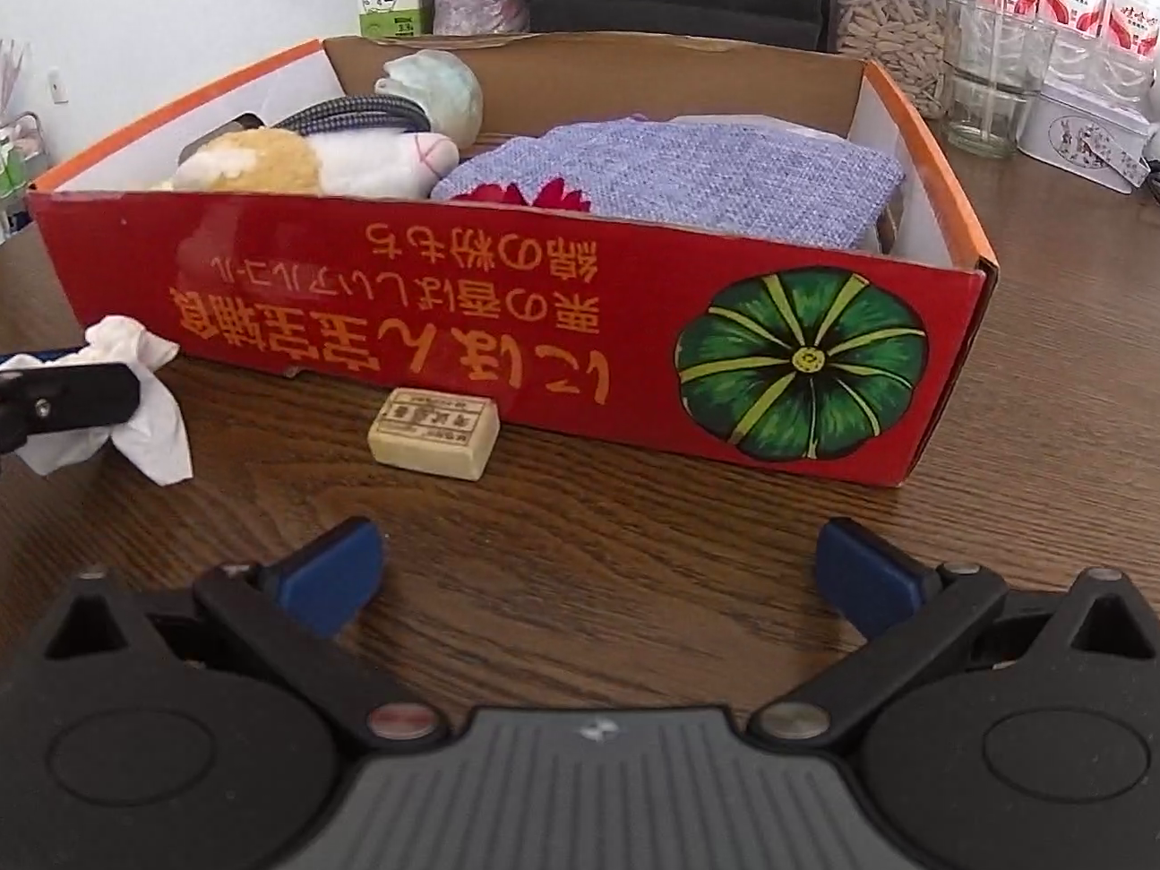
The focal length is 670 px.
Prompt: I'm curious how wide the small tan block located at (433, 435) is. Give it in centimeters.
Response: 2.3 cm or so.

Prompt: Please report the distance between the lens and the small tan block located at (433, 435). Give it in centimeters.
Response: It's about 17.3 cm away.

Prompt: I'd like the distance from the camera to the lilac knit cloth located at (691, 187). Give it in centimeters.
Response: Around 21.9 cm.

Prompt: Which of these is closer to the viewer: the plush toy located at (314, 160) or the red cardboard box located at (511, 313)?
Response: The red cardboard box is closer to the camera.

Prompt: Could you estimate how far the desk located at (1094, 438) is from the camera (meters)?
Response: It's 0.186 m away.

